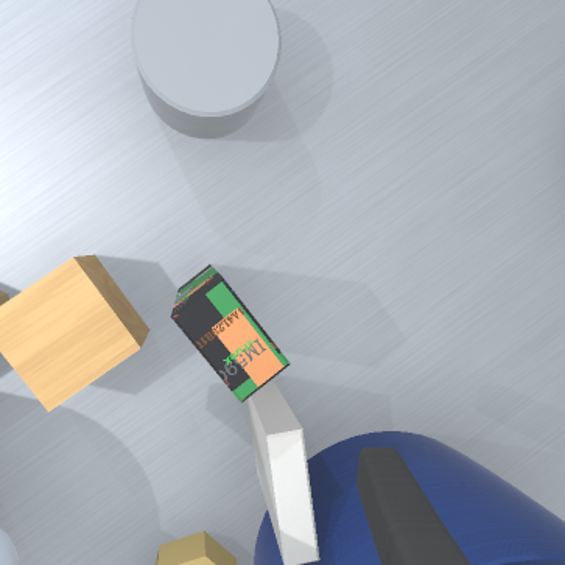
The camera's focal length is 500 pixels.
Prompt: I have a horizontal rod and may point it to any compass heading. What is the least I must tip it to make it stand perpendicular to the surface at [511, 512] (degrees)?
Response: 0°

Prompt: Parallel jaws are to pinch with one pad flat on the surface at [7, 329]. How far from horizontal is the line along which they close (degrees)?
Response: 90°

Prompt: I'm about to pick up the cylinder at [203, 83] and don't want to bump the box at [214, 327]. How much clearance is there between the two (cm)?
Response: 4.7 centimetres

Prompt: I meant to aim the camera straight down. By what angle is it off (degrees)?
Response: 11°

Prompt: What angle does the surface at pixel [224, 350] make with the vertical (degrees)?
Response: 90°

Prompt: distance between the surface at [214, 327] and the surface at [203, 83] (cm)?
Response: 8.1 centimetres

